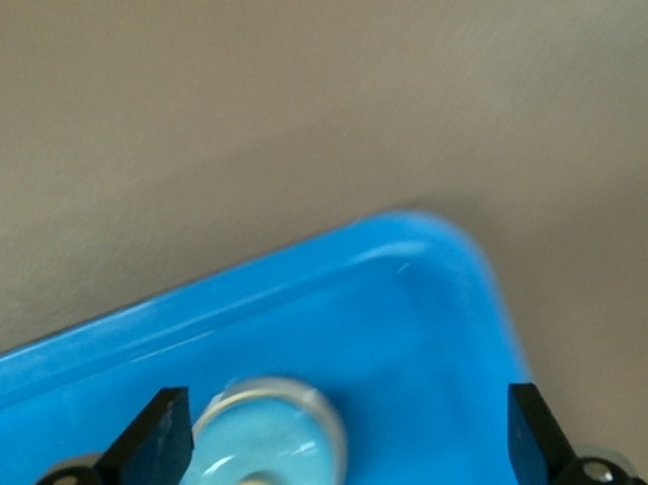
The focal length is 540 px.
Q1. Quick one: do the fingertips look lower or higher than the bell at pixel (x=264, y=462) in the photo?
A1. higher

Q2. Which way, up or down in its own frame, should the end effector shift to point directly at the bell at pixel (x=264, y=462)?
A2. down

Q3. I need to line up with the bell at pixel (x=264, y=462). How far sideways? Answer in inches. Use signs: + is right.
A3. -1.4

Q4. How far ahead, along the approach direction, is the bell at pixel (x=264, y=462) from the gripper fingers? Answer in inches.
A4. 1.5

